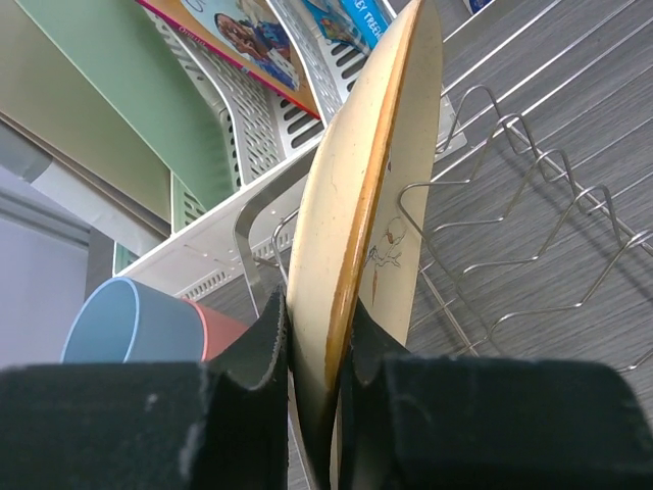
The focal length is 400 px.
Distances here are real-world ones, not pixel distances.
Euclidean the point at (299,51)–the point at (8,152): 22 cm.
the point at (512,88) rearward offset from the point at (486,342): 6 cm.
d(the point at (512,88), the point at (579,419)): 35 cm.
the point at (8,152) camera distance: 25 cm.
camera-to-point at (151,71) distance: 33 cm.
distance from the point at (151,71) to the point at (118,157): 8 cm.
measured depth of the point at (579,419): 3 cm.
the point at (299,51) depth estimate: 33 cm.
